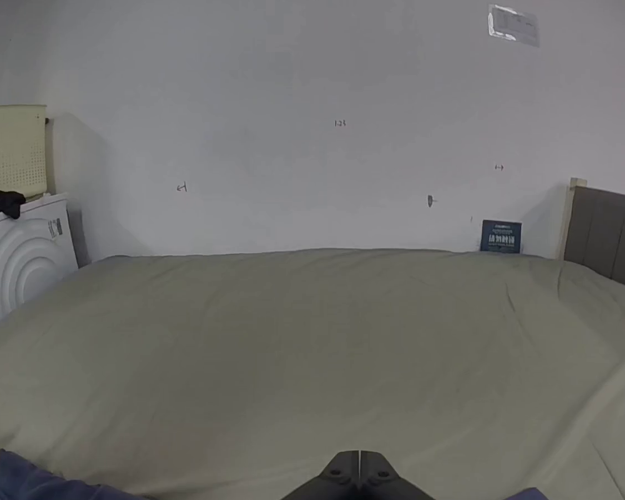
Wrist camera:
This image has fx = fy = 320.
Q: Is the spot at pixel (368, 247) at a shallower depth than the spot at pixel (286, 256)?
A: No
Q: Can you see whether the spot at pixel (306, 337) or the spot at pixel (140, 149) is farther from the camera?
A: spot at pixel (140, 149)
Q: What is the depth value of the spot at pixel (154, 139) in centimeters? Round it. Digits only.
A: 121
Q: quick q: the spot at pixel (355, 240) under 200 centimeters from the cam?
A: Yes
Q: Estimate the camera's range to the spot at pixel (463, 175). (in centimeters) Round it. Digits only.
A: 109
